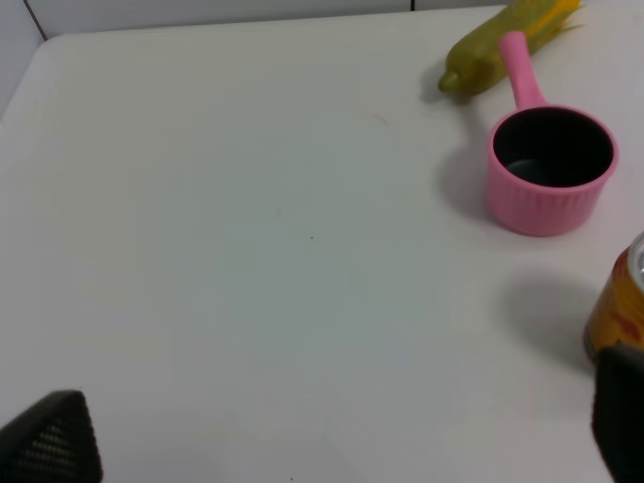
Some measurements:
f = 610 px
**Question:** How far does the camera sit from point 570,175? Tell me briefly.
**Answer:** 19.3 inches or so.

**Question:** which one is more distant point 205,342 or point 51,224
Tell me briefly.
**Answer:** I'd go with point 51,224.

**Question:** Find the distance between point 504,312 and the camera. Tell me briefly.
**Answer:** That's 17.2 inches.

